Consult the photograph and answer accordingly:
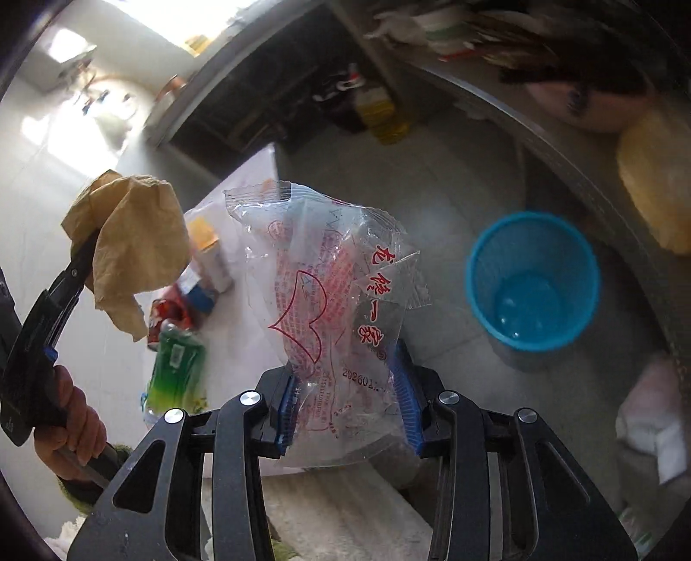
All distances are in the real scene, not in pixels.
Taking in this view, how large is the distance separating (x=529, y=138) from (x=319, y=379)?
47.0 cm

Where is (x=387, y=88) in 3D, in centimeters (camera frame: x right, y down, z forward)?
(13.9, -80.7, 88.0)

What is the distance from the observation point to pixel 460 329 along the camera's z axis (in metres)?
0.634

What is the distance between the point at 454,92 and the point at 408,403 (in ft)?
2.205

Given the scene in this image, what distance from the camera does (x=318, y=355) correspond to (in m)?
0.096

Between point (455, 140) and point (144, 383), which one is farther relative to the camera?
point (455, 140)

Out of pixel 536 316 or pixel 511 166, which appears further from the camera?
pixel 511 166

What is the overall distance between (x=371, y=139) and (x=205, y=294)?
3.587 feet

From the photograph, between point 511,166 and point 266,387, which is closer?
point 266,387

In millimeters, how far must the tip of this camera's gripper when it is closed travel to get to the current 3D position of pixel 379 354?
30

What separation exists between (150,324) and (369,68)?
119.9 centimetres

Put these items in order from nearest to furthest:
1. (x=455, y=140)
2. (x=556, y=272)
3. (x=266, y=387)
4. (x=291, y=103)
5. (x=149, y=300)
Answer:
(x=266, y=387), (x=556, y=272), (x=149, y=300), (x=455, y=140), (x=291, y=103)

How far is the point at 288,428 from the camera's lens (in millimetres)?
74

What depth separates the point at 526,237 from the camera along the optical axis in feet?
1.513

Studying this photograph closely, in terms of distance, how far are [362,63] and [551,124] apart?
39.75 inches

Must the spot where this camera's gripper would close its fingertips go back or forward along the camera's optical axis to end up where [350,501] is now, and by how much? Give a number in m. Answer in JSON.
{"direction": "forward", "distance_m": 0.094}

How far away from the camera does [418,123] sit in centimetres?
98.1

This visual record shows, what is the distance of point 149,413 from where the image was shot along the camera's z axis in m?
0.290

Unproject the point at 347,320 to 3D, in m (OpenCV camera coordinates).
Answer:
(-0.002, 0.014, 0.096)

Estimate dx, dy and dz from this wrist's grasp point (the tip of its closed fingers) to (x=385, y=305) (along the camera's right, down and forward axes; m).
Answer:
(0.011, -0.028, -0.029)

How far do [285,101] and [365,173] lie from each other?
0.758 m

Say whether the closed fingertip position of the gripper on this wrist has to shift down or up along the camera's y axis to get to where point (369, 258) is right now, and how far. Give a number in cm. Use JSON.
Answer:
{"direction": "up", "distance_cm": 4.5}

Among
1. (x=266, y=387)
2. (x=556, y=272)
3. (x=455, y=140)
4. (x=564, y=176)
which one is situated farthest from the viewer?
(x=455, y=140)

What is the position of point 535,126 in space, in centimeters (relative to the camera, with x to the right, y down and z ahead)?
(31.2, -26.9, 31.6)

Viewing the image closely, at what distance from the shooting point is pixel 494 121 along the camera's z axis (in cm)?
40.2

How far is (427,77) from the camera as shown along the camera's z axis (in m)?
0.563

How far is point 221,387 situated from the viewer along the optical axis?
31.2 cm
